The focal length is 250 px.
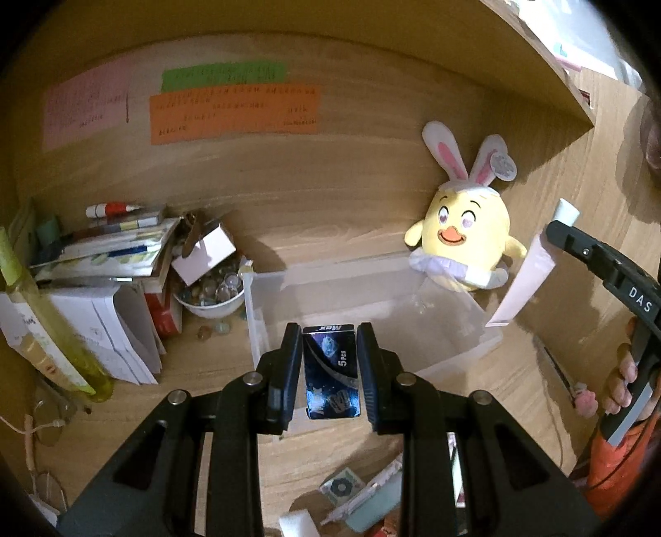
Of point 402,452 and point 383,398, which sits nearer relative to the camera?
point 383,398

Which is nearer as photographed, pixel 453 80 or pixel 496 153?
pixel 453 80

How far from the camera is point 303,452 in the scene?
0.19 m

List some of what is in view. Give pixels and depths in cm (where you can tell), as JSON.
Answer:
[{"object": "wood worktop", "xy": [331, 231], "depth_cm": 39.6}, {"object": "clear plastic bin", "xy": [265, 298]}, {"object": "small dark box", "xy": [331, 372], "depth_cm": 11.0}]

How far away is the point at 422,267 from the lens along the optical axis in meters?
0.36

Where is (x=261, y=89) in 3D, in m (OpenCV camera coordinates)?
(-0.080, -0.206, 0.234)

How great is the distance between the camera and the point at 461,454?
5.1cm

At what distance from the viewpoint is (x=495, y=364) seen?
0.931ft

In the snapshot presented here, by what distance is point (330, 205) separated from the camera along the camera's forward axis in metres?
0.37

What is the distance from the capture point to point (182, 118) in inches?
8.54

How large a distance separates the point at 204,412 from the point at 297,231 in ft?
1.07

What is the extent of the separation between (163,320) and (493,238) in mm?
452

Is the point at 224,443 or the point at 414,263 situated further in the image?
the point at 414,263

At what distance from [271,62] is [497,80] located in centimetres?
32.2

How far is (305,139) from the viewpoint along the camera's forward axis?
0.964ft

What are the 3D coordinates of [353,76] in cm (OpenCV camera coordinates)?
(3.0, -24.6, 25.8)

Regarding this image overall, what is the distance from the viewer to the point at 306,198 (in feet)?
1.14

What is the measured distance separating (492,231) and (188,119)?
0.43 metres
